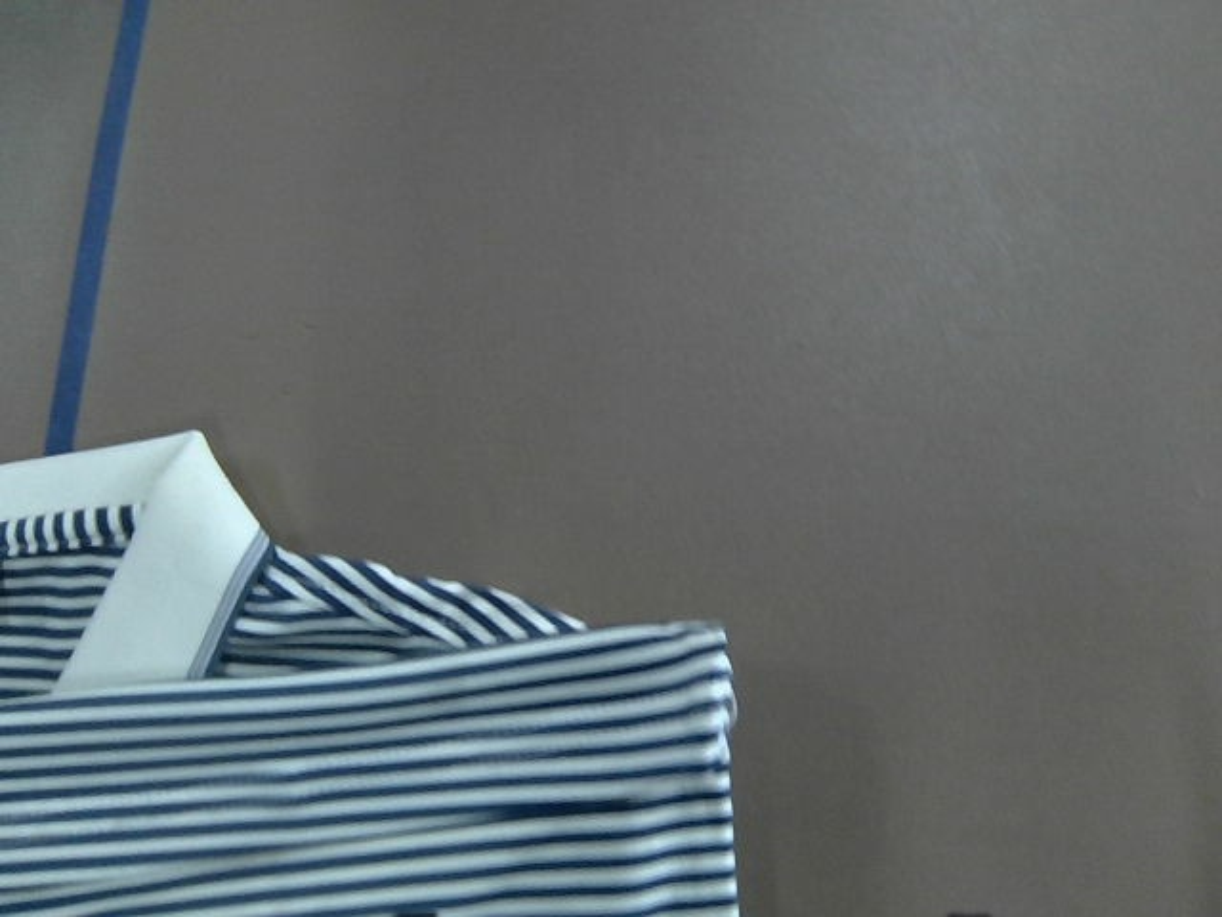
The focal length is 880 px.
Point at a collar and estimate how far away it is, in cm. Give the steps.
Position in the image: (197, 553)
Endpoints: (120, 446), (161, 681)
Size in the image = √((161 - 120)² + (681 - 446)²) = 239 px
Actual size ≈ 7.1 cm
Depth = focal length × actual size / size in the image = 880 × 7.1 / 239 = 26.1 cm
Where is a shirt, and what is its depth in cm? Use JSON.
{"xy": [252, 726], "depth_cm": 23.7}
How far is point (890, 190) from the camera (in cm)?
24.9
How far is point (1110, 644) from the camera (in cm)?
22.0
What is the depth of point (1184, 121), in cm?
24.0
